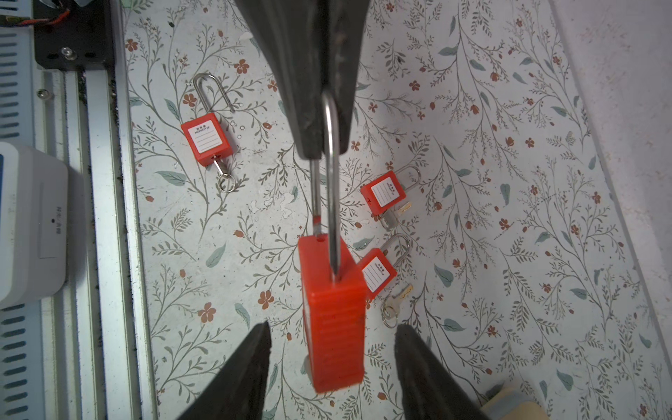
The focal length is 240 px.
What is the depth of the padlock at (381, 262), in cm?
28.8
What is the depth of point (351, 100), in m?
0.071
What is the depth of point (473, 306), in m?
0.323
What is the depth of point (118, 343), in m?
0.241
